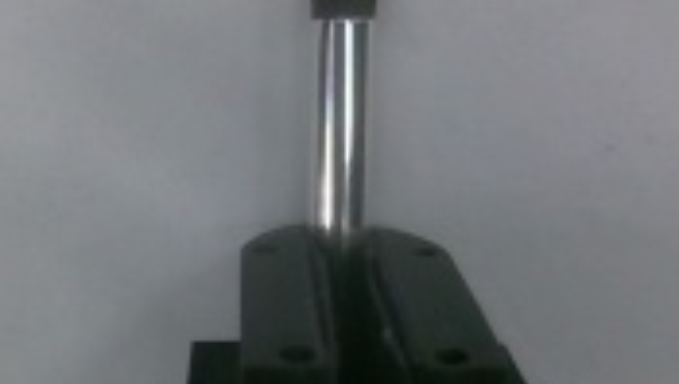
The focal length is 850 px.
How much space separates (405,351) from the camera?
7.1cm

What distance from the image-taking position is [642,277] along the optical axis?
0.11 metres

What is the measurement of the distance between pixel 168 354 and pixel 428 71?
0.05 meters

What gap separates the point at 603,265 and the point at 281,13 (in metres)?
0.05

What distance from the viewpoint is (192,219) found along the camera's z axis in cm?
10.4

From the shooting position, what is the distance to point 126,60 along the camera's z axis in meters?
0.10

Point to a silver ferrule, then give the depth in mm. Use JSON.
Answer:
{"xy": [335, 114], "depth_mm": 100}

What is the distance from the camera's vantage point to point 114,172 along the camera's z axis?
102 mm

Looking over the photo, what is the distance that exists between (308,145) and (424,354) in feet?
0.13

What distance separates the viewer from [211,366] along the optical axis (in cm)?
8.3

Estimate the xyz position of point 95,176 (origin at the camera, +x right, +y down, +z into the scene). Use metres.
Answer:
(-0.030, -0.002, 0.102)

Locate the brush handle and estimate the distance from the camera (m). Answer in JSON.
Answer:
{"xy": [343, 250], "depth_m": 0.093}

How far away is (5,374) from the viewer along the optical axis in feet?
0.35

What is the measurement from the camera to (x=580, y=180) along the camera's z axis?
10.5 cm

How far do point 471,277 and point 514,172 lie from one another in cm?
1.4

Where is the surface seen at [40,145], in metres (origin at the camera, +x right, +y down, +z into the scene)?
(-0.037, -0.006, 0.101)
